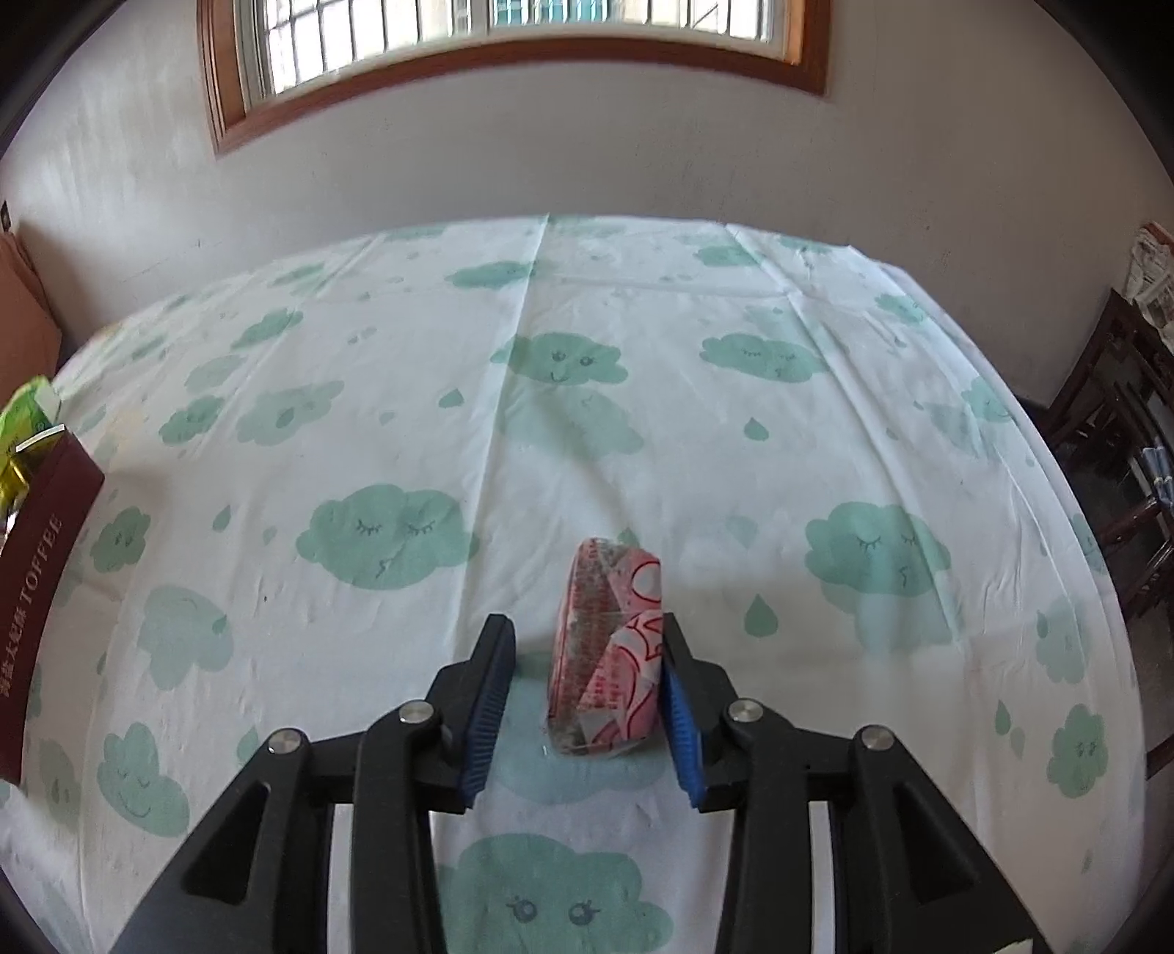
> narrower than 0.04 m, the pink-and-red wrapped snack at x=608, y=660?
Yes.
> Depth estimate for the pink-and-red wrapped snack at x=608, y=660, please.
Roughly 9 cm.
